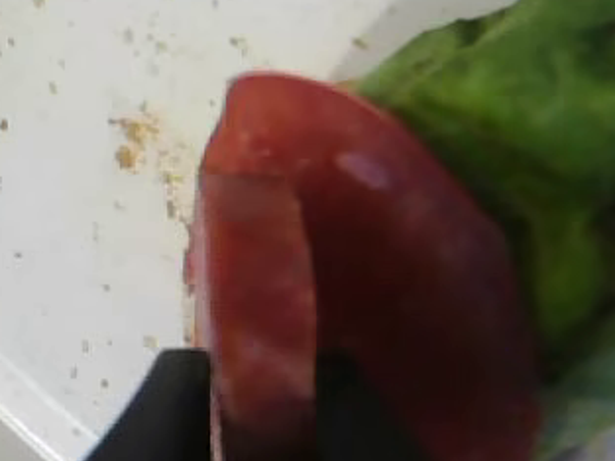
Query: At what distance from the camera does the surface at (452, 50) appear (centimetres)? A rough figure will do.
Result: About 14 centimetres
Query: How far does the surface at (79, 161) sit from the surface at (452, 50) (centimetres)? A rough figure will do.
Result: About 11 centimetres
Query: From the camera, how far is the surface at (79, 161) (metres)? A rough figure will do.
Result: About 0.22 metres
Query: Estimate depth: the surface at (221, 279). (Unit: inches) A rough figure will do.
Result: About 4 inches
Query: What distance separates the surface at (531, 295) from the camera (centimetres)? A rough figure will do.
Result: About 14 centimetres
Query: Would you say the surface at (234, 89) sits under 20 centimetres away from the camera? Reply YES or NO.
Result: YES
